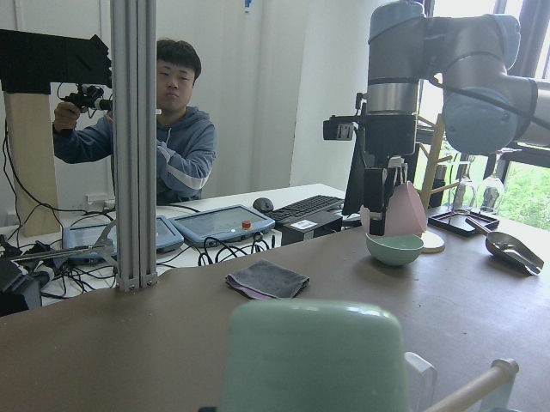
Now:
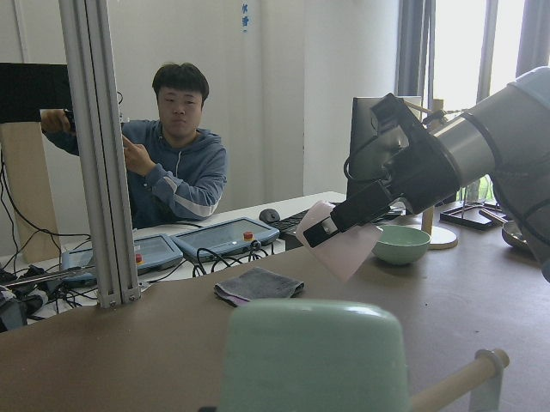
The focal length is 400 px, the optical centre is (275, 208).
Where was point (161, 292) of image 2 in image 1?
[175, 278]
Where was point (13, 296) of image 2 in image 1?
[26, 272]
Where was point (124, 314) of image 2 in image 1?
[143, 300]
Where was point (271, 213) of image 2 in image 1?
[265, 202]
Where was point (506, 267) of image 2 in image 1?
[488, 274]
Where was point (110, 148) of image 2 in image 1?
[143, 140]
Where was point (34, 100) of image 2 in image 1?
[46, 72]
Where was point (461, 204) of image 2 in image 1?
[447, 210]
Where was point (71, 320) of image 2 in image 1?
[94, 303]
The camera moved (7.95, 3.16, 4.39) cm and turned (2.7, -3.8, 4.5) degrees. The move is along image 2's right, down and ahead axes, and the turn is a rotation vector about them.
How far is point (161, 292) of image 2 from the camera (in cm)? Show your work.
Match in image 1: (175, 278)
Lens distortion: small
Corrected for the turn = (175, 278) rotated by (-2.7, 3.8, -4.5) degrees = (208, 303)
Parallax in x = 208 - 161 = 47 px
Pixels from centre = 208 - 275 = -67 px
Depth = (focal length * move right - pixels from centre * move ahead) / parallax = (400 * 7.95 - (-67) * 4.39) / 47 = (3180 - (-294.13)) / 47 = 3474.13 / 47 = 73.9 cm
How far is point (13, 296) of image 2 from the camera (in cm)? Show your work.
Match in image 1: (26, 272)
Lens distortion: small
Corrected for the turn = (26, 272) rotated by (-2.7, 3.8, -4.5) degrees = (65, 307)
Parallax in x = 65 - 13 = 52 px
Pixels from centre = 65 - 275 = -210 px
Depth = (focal length * move right - pixels from centre * move ahead) / parallax = (400 * 7.95 - (-210) * 4.39) / 52 = (3180 - (-921.9)) / 52 = 4101.9 / 52 = 78.9 cm
